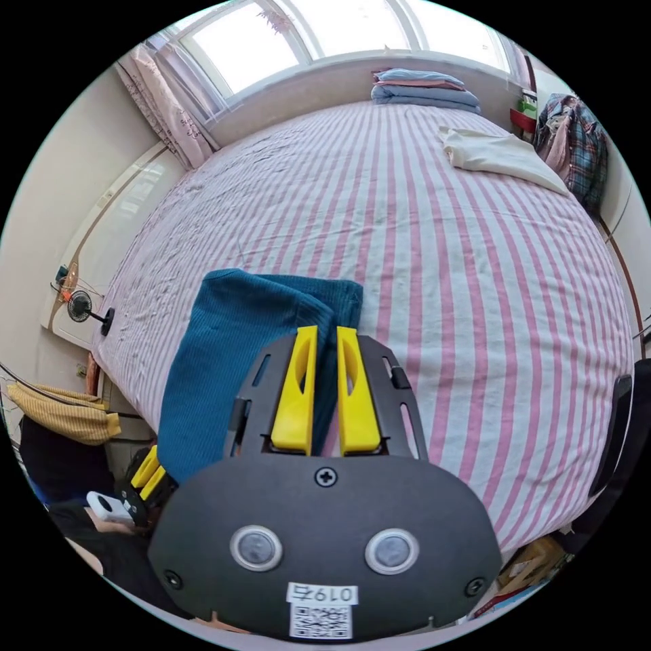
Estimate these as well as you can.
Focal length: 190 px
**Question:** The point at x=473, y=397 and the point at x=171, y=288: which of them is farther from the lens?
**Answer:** point at x=171, y=288

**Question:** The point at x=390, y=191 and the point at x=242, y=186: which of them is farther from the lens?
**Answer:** point at x=242, y=186

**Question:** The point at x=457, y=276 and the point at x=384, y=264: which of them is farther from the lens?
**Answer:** point at x=384, y=264

